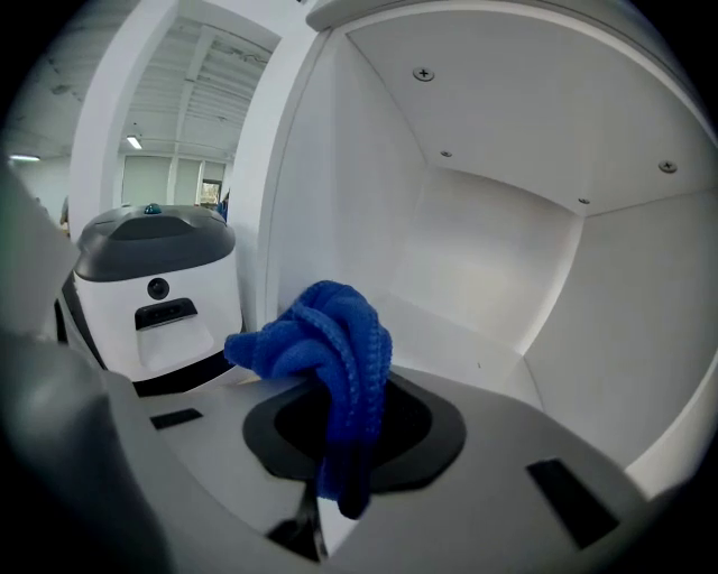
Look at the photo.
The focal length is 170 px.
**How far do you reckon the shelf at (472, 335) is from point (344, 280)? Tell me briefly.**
It's about 22.0 cm.

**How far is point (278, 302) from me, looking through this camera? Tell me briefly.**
It's roughly 11.0 cm from the lens.

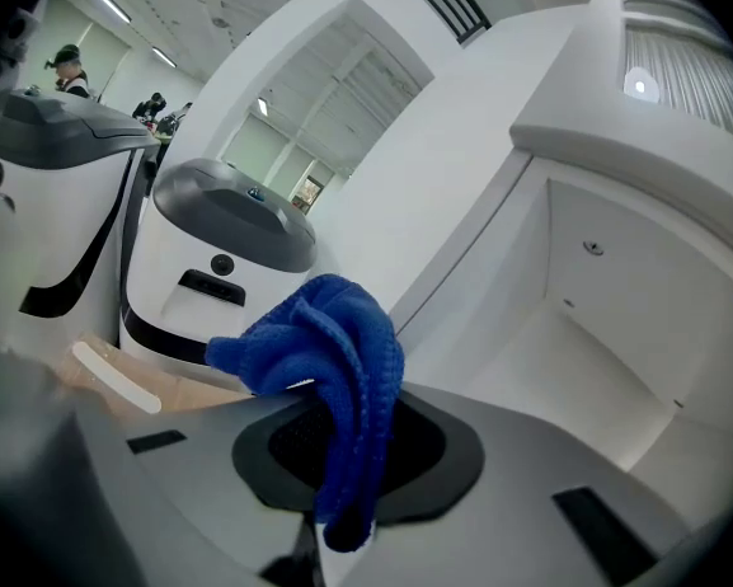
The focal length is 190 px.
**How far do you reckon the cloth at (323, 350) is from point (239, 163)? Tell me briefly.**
It's about 575.5 cm.

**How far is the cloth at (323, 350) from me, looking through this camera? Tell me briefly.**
It's roughly 8.7 cm from the lens.

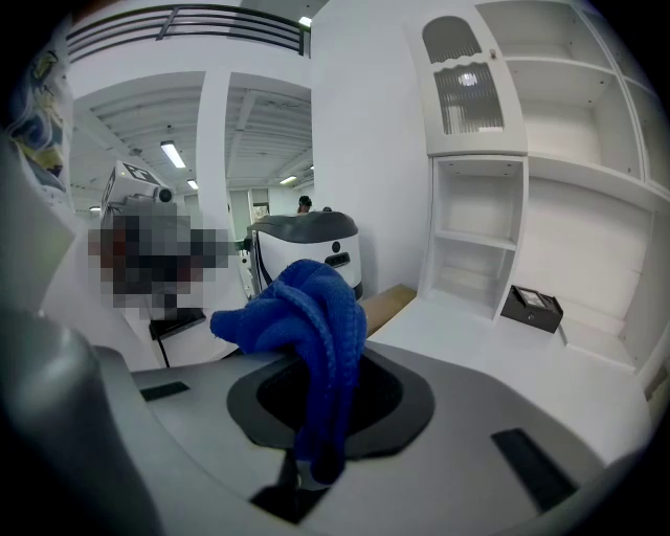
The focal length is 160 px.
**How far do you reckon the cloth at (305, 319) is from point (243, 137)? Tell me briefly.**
It's about 331.1 cm.

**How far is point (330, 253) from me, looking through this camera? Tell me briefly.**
It's roughly 71.4 cm from the lens.

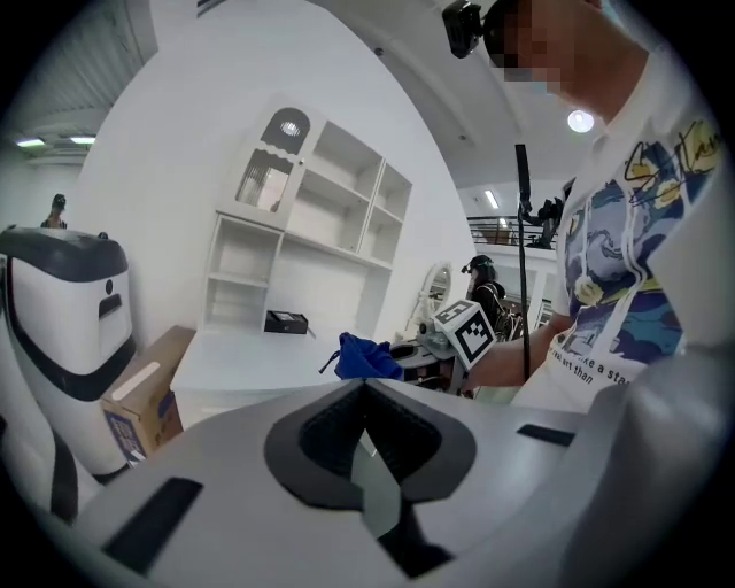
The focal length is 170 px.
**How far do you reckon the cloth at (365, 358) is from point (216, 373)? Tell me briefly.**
It's about 53.1 cm.

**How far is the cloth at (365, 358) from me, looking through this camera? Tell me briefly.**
It's roughly 19.7 cm from the lens.

